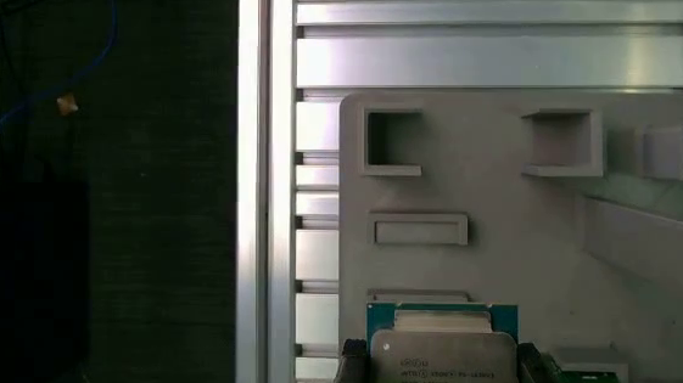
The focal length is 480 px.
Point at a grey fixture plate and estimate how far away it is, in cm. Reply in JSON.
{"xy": [498, 234], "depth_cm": 28.5}
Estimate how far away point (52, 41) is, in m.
1.177
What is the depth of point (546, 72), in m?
0.293
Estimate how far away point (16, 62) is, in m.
1.177
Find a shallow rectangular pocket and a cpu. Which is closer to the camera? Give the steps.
Shallow rectangular pocket: at (419, 229), depth ≈ 27.8 cm
Cpu: at (444, 367), depth ≈ 11.6 cm
Depths: 11.6 < 27.8
Closer: cpu
